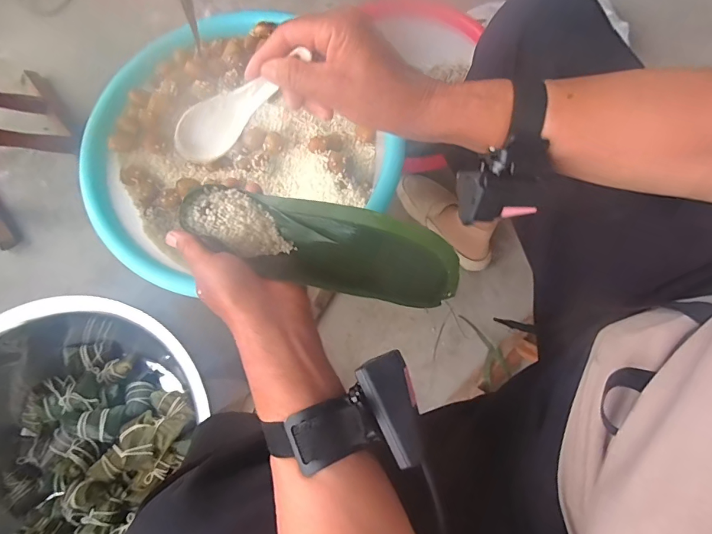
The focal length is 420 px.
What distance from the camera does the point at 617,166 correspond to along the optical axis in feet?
0.941

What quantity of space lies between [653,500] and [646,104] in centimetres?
22.8

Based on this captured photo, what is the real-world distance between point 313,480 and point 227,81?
1.501 ft

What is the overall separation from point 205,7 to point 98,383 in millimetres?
886

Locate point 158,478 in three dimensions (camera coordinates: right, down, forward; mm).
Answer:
(-314, 336, 669)

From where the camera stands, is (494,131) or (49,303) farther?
(49,303)

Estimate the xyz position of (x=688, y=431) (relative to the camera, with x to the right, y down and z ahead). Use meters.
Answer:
(0.163, 0.081, 0.206)

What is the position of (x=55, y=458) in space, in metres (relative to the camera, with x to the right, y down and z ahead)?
(-0.484, 0.309, 0.678)

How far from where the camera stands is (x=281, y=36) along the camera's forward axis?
0.290 metres

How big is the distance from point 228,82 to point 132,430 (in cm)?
54.9

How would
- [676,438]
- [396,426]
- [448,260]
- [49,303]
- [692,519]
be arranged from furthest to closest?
[49,303] → [448,260] → [396,426] → [676,438] → [692,519]

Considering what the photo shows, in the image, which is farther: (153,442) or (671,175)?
(153,442)

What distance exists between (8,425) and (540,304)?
982 millimetres

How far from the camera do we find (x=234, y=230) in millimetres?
339

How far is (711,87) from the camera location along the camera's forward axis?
0.852 ft

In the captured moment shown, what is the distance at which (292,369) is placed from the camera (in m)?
0.274

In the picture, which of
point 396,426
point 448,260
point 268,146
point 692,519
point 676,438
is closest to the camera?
point 692,519

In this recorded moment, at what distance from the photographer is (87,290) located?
89.0cm

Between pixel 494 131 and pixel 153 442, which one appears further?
pixel 153 442

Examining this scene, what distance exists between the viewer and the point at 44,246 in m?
0.872

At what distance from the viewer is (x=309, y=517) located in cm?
23.7

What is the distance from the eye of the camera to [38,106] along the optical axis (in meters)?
0.912

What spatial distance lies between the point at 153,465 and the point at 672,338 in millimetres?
712
